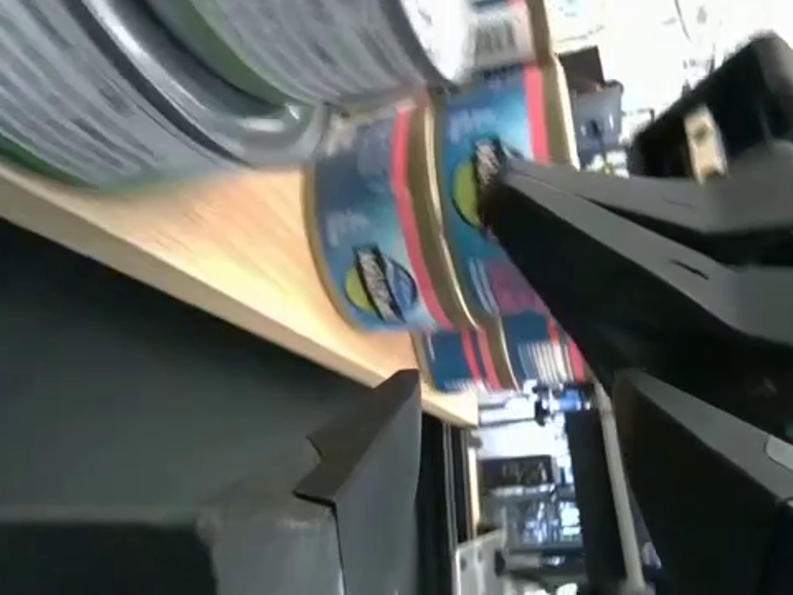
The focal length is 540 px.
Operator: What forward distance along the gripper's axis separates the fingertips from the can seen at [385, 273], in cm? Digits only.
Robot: 6.5
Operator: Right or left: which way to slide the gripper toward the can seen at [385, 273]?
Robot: left
